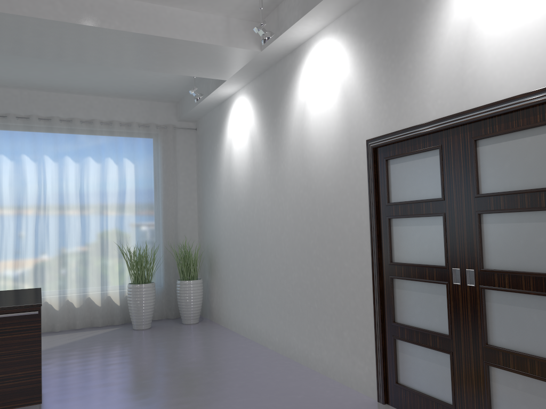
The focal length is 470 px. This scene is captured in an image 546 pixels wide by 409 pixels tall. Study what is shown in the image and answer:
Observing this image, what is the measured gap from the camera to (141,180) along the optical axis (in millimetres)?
7443

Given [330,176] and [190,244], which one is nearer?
[330,176]

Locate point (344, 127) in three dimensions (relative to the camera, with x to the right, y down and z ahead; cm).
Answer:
(62, -66, 407)

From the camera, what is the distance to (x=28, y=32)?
4.23 m

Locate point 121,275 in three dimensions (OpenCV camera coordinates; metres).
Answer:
(-2.30, 1.07, 7.17)

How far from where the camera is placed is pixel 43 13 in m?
3.97

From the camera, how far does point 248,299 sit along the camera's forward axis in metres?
5.98

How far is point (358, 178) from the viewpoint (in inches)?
153

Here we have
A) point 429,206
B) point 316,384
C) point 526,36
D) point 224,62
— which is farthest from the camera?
point 224,62

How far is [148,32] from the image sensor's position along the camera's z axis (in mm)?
4360

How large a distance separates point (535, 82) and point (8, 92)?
675 cm

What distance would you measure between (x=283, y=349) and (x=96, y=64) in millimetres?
3671

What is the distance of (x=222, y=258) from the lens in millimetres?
6819

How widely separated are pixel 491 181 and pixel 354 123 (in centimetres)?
140

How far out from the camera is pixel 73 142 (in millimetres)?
7001

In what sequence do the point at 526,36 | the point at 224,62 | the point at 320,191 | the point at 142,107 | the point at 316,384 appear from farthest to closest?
the point at 142,107
the point at 224,62
the point at 320,191
the point at 316,384
the point at 526,36

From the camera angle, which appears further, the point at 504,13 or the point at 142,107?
the point at 142,107

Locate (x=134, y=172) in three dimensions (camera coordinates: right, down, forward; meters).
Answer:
(-2.16, -0.49, 7.36)

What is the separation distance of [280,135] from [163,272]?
353 cm

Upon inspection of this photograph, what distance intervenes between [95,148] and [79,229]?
1.24 metres

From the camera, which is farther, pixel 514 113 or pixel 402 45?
pixel 402 45

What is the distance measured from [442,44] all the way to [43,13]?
321cm

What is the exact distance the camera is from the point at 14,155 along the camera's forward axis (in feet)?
21.8
